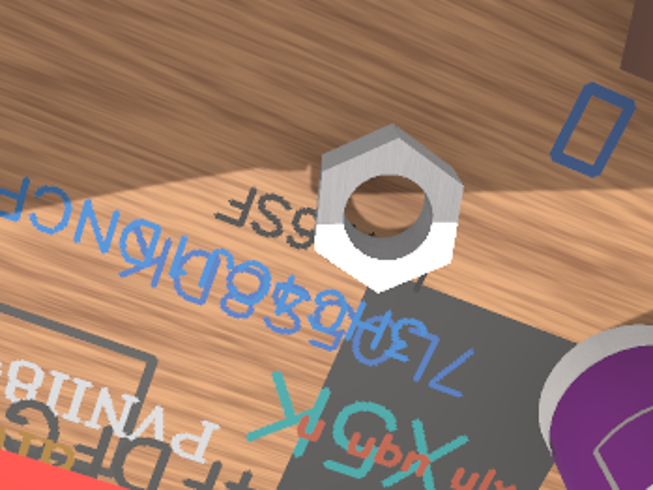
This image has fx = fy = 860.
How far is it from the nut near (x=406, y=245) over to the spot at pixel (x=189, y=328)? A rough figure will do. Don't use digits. Seven centimetres
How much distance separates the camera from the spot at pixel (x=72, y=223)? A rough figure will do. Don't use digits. Twenty-six centimetres
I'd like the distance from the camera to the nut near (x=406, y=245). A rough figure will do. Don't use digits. Twenty-five centimetres
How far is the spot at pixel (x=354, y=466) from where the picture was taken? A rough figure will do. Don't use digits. Twenty-nine centimetres
